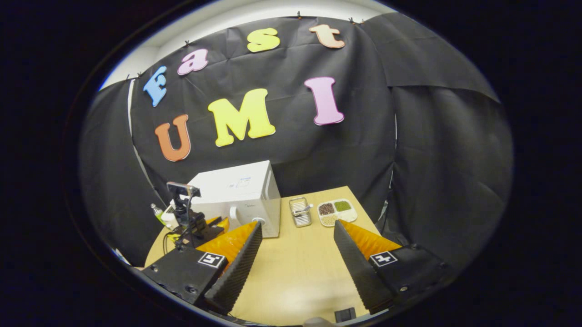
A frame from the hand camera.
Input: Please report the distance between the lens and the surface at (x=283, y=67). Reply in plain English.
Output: Close to 62.8 cm.
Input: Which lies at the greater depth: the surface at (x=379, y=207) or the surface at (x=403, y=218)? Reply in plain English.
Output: The surface at (x=379, y=207) is more distant.
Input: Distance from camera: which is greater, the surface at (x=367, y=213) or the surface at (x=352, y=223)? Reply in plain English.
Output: It's the surface at (x=367, y=213).
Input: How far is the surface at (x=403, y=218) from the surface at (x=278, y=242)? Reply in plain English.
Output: About 97.4 cm, straight-line.
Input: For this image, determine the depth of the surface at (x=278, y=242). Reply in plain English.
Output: Maybe 49.7 cm.
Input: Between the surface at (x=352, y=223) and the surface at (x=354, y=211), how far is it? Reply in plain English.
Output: 6.4 cm
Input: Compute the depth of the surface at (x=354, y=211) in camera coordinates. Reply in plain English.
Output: The camera is 56.4 cm from the surface at (x=354, y=211).
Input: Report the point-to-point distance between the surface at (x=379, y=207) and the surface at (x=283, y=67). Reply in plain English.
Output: ~133.8 cm
